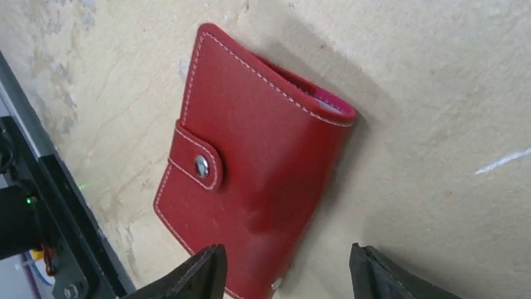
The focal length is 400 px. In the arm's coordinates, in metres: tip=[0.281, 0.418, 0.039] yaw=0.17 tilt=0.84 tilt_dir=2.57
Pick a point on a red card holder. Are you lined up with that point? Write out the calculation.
Red card holder: at (263, 126)
Going straight down, the gripper lands at: (317, 219)
Error right in the picture ≈ -0.012 m
Error up in the picture ≈ 0.040 m
Picture right, in the arm's axes = (cos(yaw), sin(yaw)) = (cos(0.17), sin(0.17)) = (0.986, 0.169)
Picture up, in the arm's axes = (-sin(yaw), cos(yaw)) = (-0.169, 0.986)
Move = error right * picture right + error up * picture up = -0.012 * (0.986, 0.169) + 0.040 * (-0.169, 0.986) = (-0.019, 0.037) m
Target = tip + move = (0.281, 0.418) + (-0.019, 0.037) = (0.262, 0.455) m
Distance to move = sqrt((-0.019)^2 + 0.037^2) = 0.042 m
Lined up (within 0.02 m)? 0.042 >= 0.02, so no
